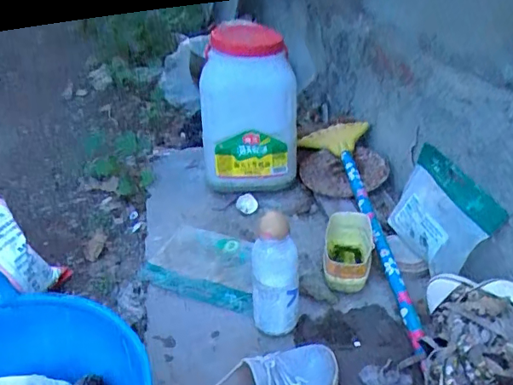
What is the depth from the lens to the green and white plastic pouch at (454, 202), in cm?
84.4
